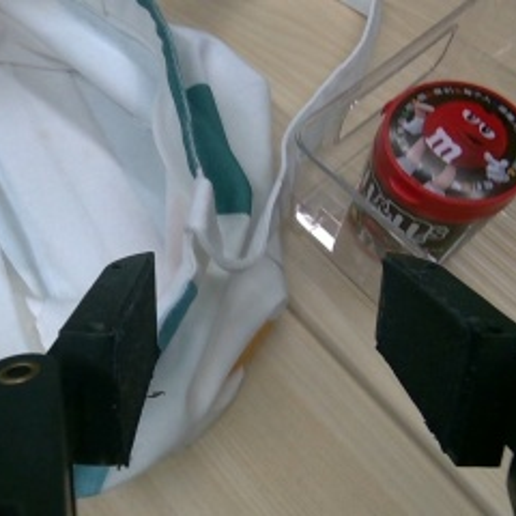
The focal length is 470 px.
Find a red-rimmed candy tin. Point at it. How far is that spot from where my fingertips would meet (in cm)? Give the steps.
Where the fingertips would meet: at (263, 284), depth ≈ 11.2 cm
Red-rimmed candy tin: at (454, 158), depth ≈ 19.0 cm
Forward = object depth - fingertip depth = 19.0 - 11.2 = 7.8 cm
Right of the fingertips ≈ 8.4 cm
Down from the fingertips ≈ -4.7 cm
Total distance = √(forward² + right² + down²) = √(7.8² + 8.4² + (-4.7)²) = 12.4 cm
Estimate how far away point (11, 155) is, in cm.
30.0
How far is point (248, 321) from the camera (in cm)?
21.9
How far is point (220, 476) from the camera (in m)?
0.225
